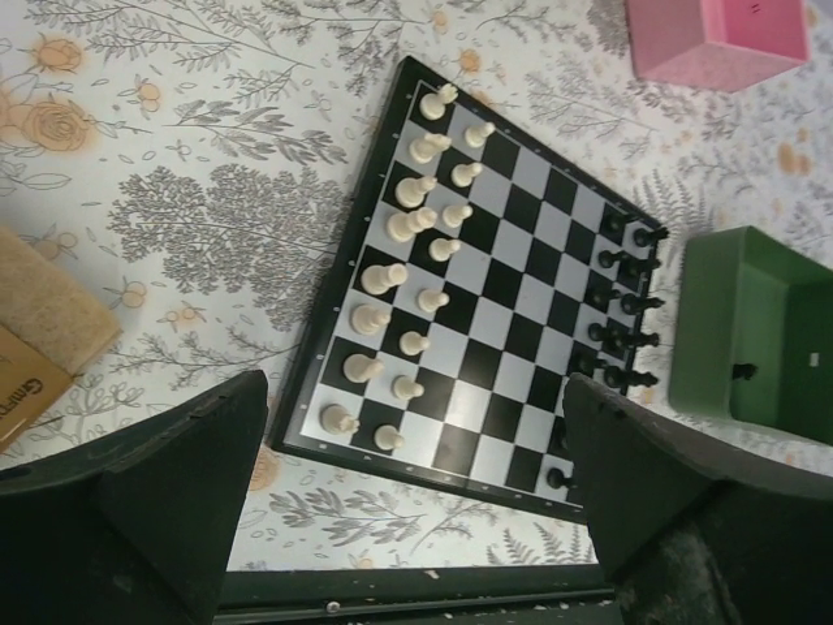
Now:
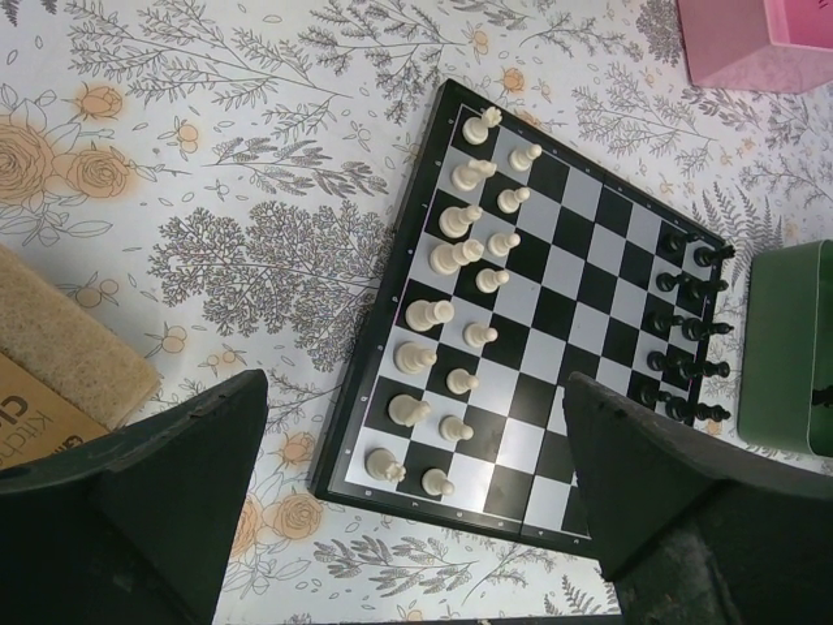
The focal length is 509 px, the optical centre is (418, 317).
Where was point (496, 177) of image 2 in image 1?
[450, 152]
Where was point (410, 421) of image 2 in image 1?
[364, 377]
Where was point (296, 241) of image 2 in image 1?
[256, 204]
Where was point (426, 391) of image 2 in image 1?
[380, 351]
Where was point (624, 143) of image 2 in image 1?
[572, 128]
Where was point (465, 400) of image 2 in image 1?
[416, 361]
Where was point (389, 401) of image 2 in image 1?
[344, 360]
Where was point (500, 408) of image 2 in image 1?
[449, 370]
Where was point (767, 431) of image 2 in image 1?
[694, 400]
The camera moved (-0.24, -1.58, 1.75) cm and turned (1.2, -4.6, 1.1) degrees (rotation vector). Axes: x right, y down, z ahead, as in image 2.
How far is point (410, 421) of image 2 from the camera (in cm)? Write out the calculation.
Same point in image 1: (364, 377)
Lens distortion: small
Without the rotation = (364, 377) rotated by (-1.2, 4.6, -1.1) degrees = (406, 388)
Shift in y = 388 - 421 = -33 px
Pixels from centre = 388 - 317 = 71 px
Depth = (focal length · move down - pixels from centre · move ahead) / shift = (509 · (-1.58) - 71 · 1.75) / (-33) = (-804.22 - 124.25) / (-33) = -928.47 / (-33) = 28.1 cm
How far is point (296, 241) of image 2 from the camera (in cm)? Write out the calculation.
Same point in image 1: (256, 204)
Lens distortion: small
Without the rotation = (256, 204) rotated by (-1.2, 4.6, -1.1) degrees = (299, 220)
Shift in y = 220 - 241 = -21 px
Pixels from centre = 220 - 317 = -97 px
Depth = (focal length · move down - pixels from centre · move ahead) / shift = (509 · (-1.58) - (-97) · 1.75) / (-21) = (-804.22 - (-169.75)) / (-21) = -634.47 / (-21) = 30.2 cm
